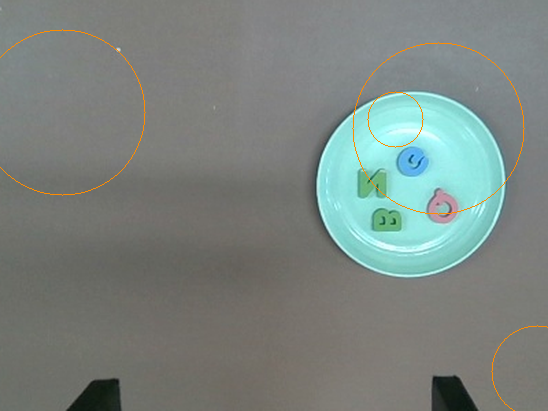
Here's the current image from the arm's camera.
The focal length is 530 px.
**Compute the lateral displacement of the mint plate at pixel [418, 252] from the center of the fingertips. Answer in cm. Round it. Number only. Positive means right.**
+13

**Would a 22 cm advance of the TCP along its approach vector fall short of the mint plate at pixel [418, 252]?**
Yes.

